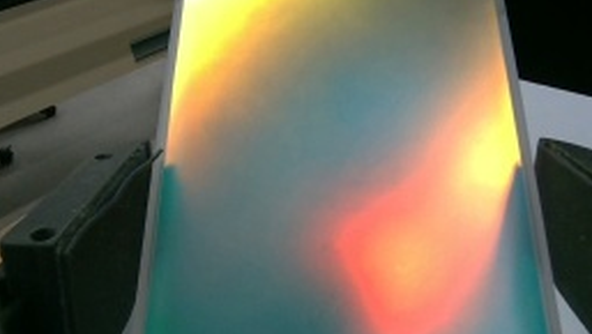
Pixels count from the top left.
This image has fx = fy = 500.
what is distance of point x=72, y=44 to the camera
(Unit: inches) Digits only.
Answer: 54.0
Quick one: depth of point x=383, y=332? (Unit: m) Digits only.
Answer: 0.082
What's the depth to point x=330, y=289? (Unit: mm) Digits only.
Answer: 84
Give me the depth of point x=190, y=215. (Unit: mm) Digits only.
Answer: 88
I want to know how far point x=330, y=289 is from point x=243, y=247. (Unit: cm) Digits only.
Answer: 1.6
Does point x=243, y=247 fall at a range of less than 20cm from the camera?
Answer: yes
